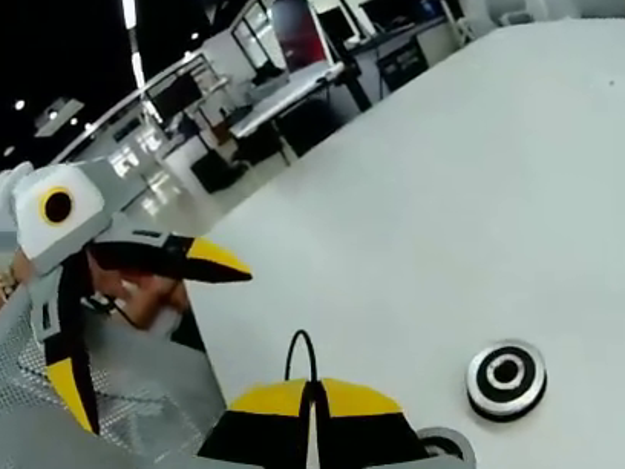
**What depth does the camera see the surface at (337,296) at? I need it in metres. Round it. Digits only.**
0.27

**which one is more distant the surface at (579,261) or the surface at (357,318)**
surface at (357,318)

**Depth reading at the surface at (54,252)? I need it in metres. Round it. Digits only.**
0.17

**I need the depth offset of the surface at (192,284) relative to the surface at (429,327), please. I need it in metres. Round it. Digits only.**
0.23

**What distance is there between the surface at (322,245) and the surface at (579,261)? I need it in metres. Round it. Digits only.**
0.24

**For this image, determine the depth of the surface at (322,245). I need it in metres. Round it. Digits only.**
0.34

